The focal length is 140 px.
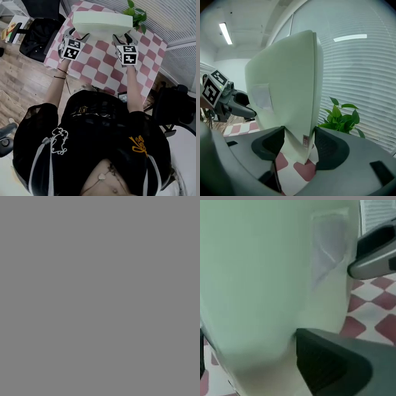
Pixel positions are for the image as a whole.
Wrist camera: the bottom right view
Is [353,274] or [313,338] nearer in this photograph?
[313,338]

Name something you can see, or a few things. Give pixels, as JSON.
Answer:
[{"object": "box", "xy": [251, 216]}]

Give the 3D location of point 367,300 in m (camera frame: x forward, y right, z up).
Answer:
(0.433, 0.212, -0.012)

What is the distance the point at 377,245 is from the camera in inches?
9.18

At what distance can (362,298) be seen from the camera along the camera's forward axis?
44.3cm

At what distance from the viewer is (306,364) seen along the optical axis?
9.2 centimetres

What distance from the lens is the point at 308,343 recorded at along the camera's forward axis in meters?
0.09

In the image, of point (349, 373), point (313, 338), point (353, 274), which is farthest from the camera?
point (353, 274)

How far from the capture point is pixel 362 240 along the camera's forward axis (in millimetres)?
236

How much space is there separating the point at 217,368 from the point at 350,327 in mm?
312

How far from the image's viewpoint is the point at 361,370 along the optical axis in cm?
5.4

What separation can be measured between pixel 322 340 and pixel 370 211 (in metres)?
0.83

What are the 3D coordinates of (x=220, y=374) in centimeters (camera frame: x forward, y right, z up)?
(24.3, -14.3, -16.6)

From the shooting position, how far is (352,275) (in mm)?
198

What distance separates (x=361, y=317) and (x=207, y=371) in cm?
38.3

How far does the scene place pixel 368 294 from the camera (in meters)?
0.46

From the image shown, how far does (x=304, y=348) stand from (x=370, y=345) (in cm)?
4.0
